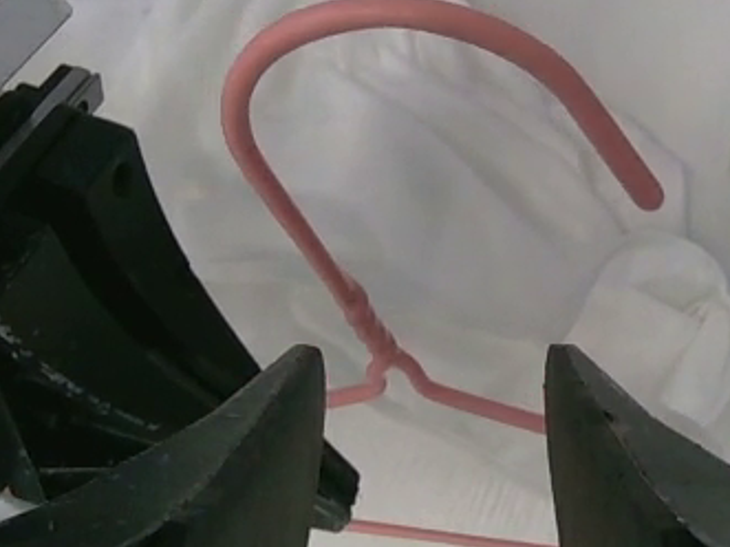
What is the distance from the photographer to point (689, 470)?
90 millimetres

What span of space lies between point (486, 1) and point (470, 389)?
6.53 inches

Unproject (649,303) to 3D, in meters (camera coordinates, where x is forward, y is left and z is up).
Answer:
(0.330, -0.112, -0.012)

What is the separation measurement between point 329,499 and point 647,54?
8.70 inches

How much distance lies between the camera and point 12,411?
0.651 ft

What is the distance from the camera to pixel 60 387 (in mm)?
186

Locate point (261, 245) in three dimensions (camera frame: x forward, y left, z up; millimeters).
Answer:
(392, 45, 13)

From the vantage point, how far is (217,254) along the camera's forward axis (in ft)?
1.301

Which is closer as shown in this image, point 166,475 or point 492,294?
point 166,475

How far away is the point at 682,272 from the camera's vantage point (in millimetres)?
327

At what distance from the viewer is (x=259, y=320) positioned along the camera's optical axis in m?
0.388

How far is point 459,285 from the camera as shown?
14.14 inches

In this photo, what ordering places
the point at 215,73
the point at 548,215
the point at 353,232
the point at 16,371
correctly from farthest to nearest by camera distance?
1. the point at 215,73
2. the point at 353,232
3. the point at 548,215
4. the point at 16,371

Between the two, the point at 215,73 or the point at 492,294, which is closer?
the point at 492,294

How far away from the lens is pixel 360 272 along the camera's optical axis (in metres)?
0.375

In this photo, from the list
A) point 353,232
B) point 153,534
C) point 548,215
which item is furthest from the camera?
point 353,232

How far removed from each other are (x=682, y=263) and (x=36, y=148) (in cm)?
24.0

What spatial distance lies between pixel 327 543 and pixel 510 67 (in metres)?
0.215

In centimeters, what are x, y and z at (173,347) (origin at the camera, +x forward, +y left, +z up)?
(21.3, 4.5, -1.7)

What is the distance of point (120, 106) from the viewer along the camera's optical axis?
0.416m

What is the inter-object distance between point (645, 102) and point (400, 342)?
0.464ft

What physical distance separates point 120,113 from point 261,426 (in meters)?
0.340

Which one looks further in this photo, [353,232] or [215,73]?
[215,73]
